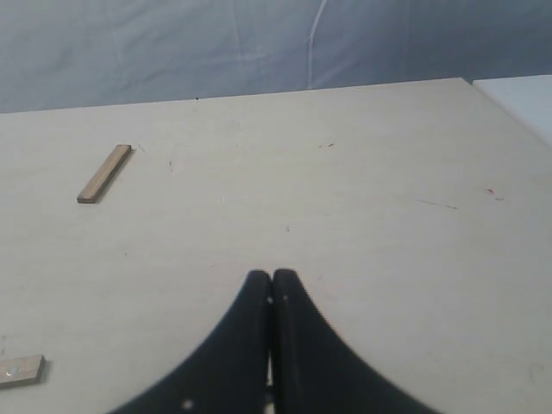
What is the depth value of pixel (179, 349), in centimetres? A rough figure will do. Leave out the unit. 31
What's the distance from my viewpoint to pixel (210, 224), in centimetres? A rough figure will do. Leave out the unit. 42
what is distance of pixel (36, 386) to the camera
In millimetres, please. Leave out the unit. 289
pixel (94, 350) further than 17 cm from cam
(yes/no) Yes
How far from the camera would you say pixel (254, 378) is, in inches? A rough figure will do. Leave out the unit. 3
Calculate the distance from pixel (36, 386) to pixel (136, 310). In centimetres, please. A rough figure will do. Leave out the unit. 8
